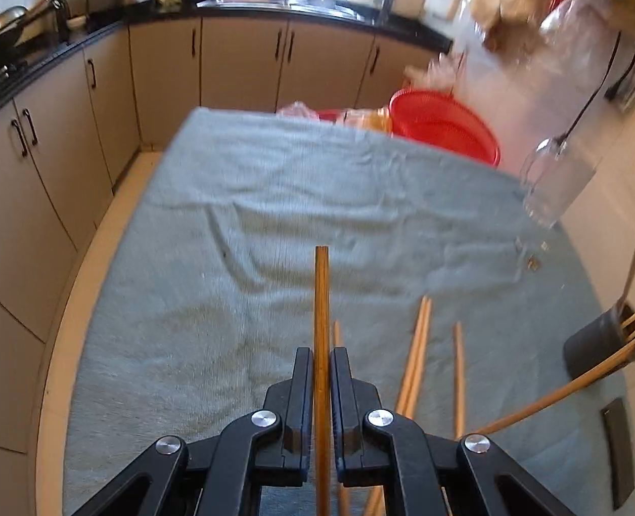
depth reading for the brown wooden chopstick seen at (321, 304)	13.5 cm
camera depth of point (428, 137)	85.6 cm
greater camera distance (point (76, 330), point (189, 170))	point (76, 330)
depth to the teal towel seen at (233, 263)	27.9 cm
